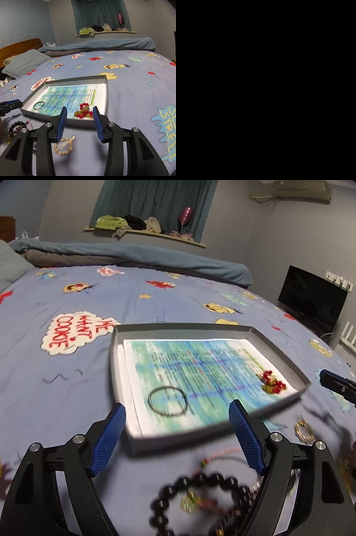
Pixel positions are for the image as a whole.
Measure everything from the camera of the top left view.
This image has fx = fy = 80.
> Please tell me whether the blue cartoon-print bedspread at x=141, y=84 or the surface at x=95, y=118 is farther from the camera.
The blue cartoon-print bedspread at x=141, y=84
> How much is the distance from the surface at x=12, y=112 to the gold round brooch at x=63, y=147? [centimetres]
31.2 cm
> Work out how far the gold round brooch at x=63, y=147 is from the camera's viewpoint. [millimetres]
131 mm
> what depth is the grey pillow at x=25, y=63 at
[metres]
0.782 m
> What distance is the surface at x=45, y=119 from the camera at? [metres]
0.191 m
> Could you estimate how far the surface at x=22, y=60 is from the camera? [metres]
0.790 m
